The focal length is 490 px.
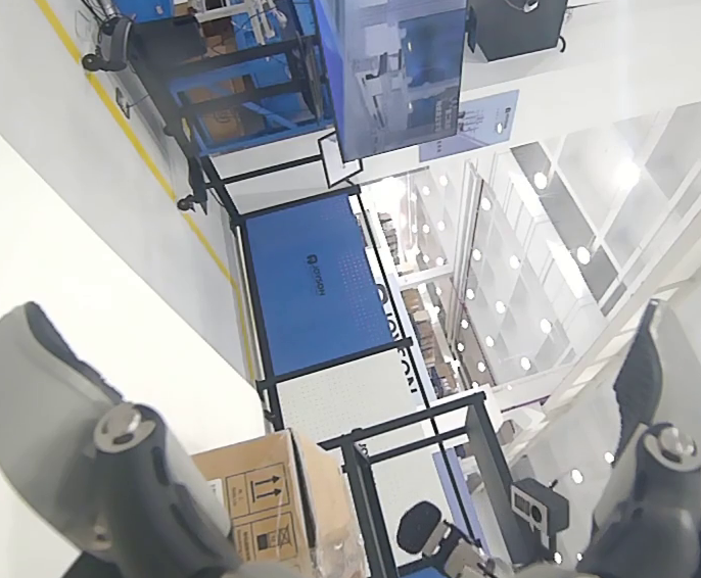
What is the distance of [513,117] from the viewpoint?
376.3cm

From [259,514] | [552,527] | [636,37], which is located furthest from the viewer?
[636,37]

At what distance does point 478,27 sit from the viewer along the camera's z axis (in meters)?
3.241

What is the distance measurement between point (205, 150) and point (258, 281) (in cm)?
107.9

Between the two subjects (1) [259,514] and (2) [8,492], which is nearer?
(2) [8,492]

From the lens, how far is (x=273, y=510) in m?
0.384

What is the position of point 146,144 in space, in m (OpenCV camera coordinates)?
(-1.069, -0.762, 2.683)

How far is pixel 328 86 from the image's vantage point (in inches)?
108.60

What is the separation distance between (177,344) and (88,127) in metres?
1.799

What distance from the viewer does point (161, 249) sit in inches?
99.97

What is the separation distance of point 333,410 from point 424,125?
201.8 centimetres

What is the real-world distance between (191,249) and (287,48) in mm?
1244

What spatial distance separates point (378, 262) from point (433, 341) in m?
3.142

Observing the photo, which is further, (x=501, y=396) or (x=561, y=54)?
(x=501, y=396)

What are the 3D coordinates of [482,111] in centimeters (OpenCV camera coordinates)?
(100.4, -135.3, 362.3)

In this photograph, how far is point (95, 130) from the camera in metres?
2.122

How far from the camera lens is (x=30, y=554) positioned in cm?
32.3

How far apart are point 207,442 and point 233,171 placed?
3058 mm

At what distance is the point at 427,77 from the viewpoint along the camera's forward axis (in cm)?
285.4

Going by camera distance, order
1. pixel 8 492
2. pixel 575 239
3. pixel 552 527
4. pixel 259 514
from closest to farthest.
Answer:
1. pixel 8 492
2. pixel 259 514
3. pixel 552 527
4. pixel 575 239

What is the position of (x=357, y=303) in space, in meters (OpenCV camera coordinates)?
(0.053, 0.111, 3.695)

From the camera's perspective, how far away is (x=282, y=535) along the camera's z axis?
0.374 meters

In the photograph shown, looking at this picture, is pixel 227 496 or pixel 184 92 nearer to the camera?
pixel 227 496
